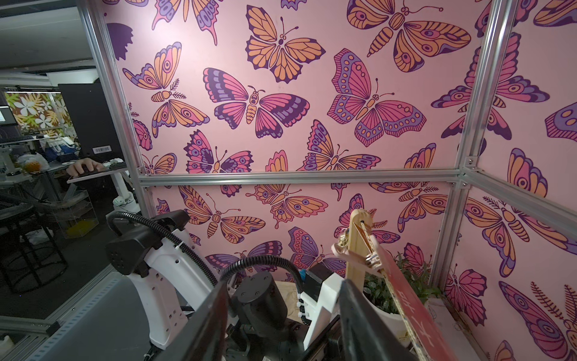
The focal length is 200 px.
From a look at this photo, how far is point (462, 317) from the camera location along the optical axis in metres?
0.606

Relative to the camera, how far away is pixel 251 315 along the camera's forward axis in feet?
0.944

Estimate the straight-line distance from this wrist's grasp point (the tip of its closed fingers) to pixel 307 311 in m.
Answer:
0.208

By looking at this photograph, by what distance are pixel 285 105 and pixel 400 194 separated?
0.436m

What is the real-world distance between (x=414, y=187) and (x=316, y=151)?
0.318 metres

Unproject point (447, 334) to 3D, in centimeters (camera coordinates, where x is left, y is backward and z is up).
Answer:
(-45.1, -55.8, -40.4)

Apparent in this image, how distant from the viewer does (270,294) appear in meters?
0.290

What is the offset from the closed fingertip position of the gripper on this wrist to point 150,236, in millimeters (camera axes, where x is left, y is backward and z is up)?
(215, -232, -39)

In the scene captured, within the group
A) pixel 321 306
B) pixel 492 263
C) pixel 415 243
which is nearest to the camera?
pixel 321 306

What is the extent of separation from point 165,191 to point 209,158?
0.218 metres

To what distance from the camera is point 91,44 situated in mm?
573

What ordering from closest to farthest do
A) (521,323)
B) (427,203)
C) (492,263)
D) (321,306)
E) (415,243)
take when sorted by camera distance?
(321,306) < (521,323) < (492,263) < (427,203) < (415,243)

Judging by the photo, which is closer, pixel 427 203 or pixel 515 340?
pixel 515 340

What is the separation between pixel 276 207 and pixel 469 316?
0.632m

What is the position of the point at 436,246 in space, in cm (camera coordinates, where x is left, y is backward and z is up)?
(-50.6, -67.0, -21.5)

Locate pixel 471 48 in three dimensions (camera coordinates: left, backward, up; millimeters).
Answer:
(-458, -494, 292)

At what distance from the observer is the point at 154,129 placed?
26.01 inches

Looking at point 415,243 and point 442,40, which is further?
point 415,243

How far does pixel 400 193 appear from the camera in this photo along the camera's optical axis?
2.067ft

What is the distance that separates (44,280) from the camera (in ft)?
6.423

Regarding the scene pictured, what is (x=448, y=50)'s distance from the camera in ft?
1.644

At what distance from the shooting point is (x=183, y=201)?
734 millimetres

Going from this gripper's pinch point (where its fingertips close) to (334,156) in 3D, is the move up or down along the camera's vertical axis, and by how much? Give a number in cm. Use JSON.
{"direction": "up", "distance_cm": 10.9}

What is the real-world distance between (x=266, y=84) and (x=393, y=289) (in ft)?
1.781

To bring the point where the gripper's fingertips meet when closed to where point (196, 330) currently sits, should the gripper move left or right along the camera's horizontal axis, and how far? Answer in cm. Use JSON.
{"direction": "left", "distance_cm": 2.9}

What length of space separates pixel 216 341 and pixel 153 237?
1.014ft
